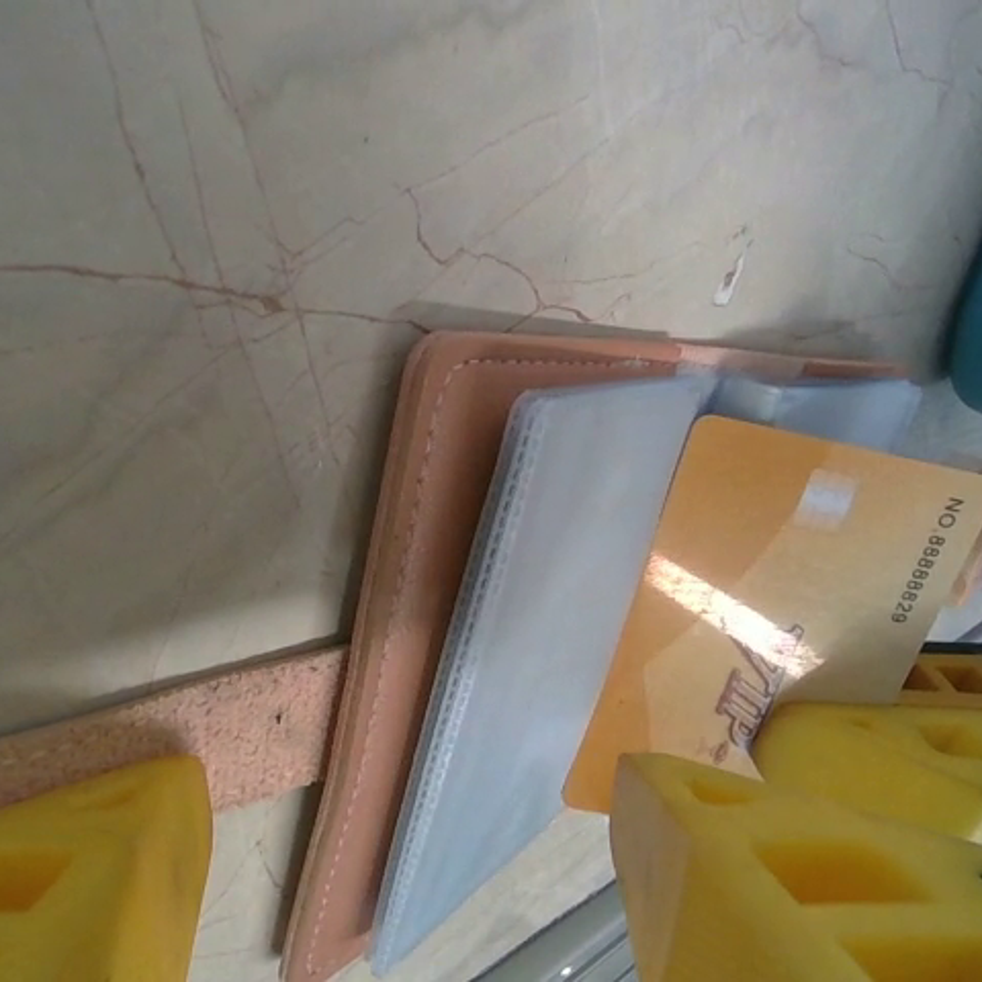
**Would sliding the orange card near x=782, y=594 leftward in the image start closing the horizontal gap to the strap near x=68, y=760?**
Yes.

**In 'the strap near x=68, y=760 is ___ the camera than the orange card near x=782, y=594', which phrase, closer to or farther from, would make the sentence right?**
Closer to.

**Drawing a vertical line through the strap near x=68, y=760, how many of the orange card near x=782, y=594 and the strap near x=68, y=760 lie strictly to its right in the picture: none or one?**
One.

